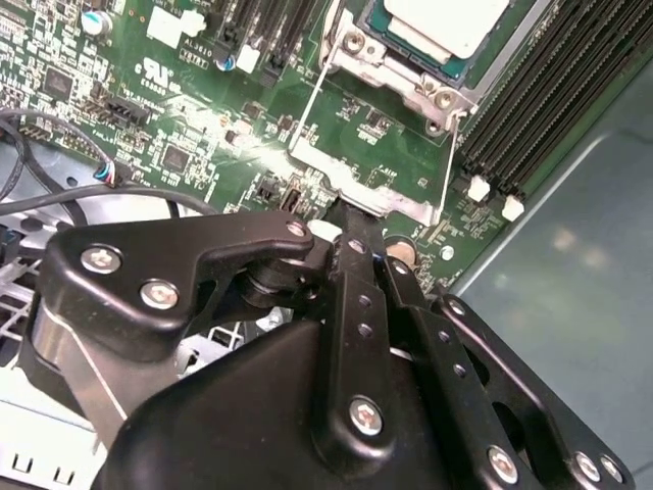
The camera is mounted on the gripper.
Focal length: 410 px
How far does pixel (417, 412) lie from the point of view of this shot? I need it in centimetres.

7.7

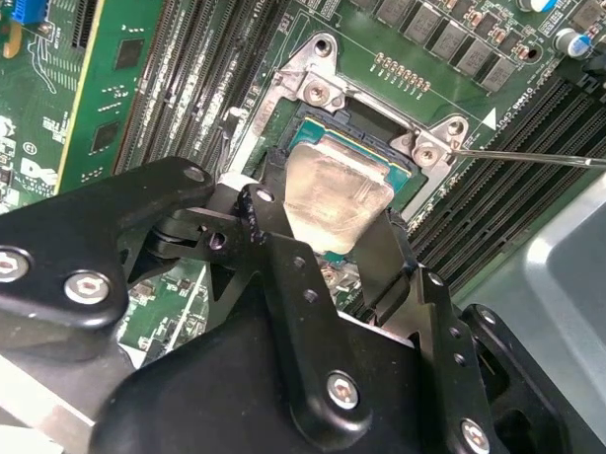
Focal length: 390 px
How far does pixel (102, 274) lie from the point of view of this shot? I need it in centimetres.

6.4

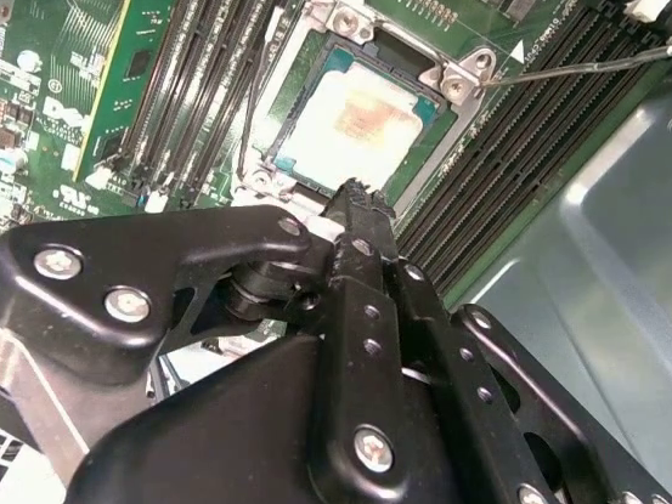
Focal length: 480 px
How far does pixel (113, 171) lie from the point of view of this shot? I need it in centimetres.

18.8

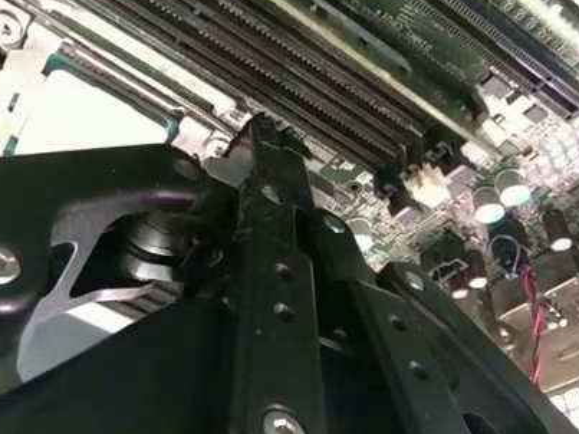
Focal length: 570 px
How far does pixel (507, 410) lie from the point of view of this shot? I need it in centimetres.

9.8

